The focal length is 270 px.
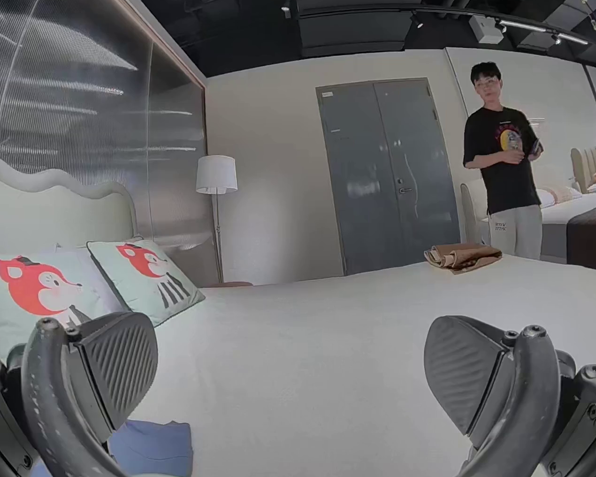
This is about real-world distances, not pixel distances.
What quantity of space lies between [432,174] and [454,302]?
8.324ft

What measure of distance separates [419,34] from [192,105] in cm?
315.6

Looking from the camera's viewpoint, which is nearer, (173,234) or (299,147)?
(173,234)

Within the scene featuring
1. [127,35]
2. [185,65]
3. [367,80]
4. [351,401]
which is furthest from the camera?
[367,80]

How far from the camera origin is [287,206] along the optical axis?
2908 mm

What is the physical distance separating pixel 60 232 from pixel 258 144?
238.0 cm

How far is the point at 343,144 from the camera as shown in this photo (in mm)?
2835

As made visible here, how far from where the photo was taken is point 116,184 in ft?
4.280

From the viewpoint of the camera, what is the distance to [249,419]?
1.261 feet

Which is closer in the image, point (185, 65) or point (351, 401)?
point (351, 401)

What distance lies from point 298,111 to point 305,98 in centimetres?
19.8

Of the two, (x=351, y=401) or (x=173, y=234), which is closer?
(x=351, y=401)

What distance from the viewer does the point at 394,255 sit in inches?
114.29

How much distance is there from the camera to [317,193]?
288.4 centimetres

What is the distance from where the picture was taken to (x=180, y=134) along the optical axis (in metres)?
2.278

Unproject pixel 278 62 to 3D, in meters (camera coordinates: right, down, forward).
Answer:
(-0.246, -2.163, 2.796)

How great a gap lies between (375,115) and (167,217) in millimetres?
2468

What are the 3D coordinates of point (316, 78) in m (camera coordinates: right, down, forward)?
(0.226, -1.893, 2.784)

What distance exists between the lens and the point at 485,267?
92.5 centimetres

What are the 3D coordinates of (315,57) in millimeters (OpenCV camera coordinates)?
(229, -2214, 2755)

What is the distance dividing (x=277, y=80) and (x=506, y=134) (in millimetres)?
2591

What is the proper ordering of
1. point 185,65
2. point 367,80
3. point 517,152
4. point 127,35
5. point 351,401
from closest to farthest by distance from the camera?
point 351,401 → point 517,152 → point 127,35 → point 185,65 → point 367,80

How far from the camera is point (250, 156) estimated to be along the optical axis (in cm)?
290.2
